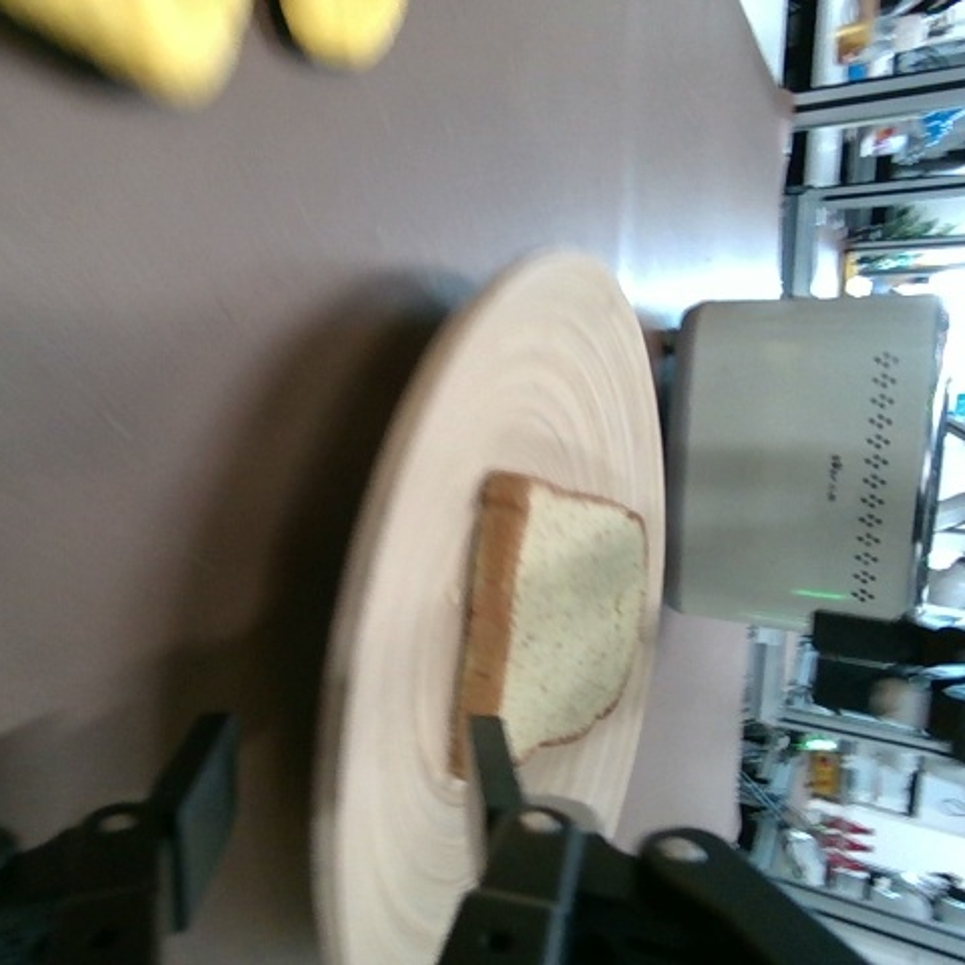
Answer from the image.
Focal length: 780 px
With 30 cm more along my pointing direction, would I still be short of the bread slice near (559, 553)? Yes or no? No.
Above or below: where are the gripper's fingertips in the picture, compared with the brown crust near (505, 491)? In the picture, the gripper's fingertips are below the brown crust near (505, 491).
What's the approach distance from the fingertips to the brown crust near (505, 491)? 9.5 cm more.
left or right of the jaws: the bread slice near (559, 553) Looks like right.
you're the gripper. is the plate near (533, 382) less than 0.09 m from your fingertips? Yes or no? No.
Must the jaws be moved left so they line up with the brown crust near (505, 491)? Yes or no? No.
